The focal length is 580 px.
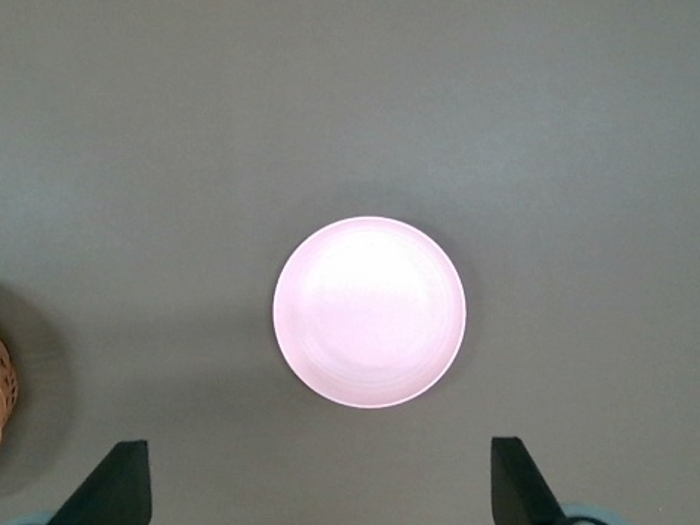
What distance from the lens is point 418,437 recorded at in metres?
0.622

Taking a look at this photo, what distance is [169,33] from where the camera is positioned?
60.6 cm

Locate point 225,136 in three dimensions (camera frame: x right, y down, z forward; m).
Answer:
(-0.132, -0.133, 0.610)

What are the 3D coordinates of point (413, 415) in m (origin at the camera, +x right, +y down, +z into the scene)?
(0.068, 0.162, 0.621)

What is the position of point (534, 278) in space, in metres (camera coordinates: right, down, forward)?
(0.193, 0.017, 0.602)

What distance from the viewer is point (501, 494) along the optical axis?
141 mm

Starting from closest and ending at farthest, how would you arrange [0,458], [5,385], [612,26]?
[612,26], [5,385], [0,458]

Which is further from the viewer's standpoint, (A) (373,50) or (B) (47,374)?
(B) (47,374)

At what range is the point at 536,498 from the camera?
0.118 metres

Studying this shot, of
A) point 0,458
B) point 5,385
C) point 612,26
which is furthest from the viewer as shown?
point 0,458

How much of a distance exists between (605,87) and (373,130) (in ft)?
0.797

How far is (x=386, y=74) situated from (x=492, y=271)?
234mm

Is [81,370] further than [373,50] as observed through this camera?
Yes

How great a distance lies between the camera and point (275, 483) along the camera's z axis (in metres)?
0.636

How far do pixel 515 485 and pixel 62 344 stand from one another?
623 mm

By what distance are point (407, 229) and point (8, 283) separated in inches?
17.32

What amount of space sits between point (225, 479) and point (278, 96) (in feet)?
1.365

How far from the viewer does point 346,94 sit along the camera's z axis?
1.966 ft

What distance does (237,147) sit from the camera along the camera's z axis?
2.003 feet

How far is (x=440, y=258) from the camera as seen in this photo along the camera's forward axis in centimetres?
58.7

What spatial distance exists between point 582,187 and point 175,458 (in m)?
0.522

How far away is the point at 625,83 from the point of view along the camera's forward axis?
22.86 inches
